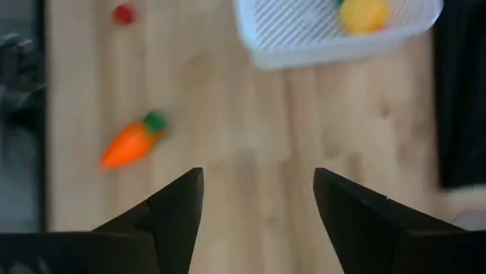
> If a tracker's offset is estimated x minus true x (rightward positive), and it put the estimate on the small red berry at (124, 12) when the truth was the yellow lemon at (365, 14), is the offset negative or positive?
negative
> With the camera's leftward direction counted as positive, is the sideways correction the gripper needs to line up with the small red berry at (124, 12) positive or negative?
positive
